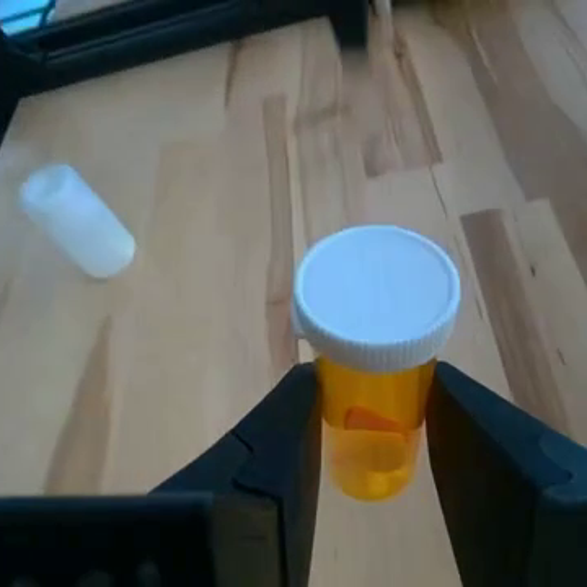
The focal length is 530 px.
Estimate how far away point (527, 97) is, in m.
0.304
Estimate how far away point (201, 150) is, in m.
0.344
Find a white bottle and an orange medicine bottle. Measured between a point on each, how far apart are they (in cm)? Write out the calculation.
White bottle: at (64, 206), depth ≈ 25.8 cm
Orange medicine bottle: at (375, 278), depth ≈ 8.1 cm
Gap in the image plane ≈ 14.2 cm
Depth gap = 25.8 - 8.1 = 17.7 cm
Total distance = sqrt(gap in the image plane^2 + depth gap^2) = sqrt(14.2^2 + 17.7^2) = 22.7 cm
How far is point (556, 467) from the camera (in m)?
0.064
